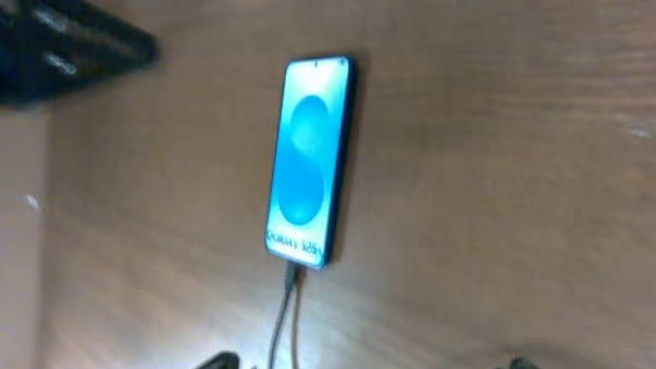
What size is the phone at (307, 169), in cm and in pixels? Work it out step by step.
Actual size ≈ 15.9 cm
Endpoints: (295, 261), (323, 58)
Size in pixels = √((323 - 295)² + (261 - 58)²) = 205 px
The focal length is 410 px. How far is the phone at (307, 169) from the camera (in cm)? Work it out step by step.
Distance from the camera = focal length × actual size / size in pixels = 410 × 15.9 / 205 = 31.8 cm
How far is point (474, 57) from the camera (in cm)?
24.7
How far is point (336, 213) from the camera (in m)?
0.311
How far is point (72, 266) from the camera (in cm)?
66.7
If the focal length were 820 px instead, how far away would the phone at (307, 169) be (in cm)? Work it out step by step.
Distance from the camera = focal length × actual size / size in pixels = 820 × 15.9 / 205 = 63.6 cm
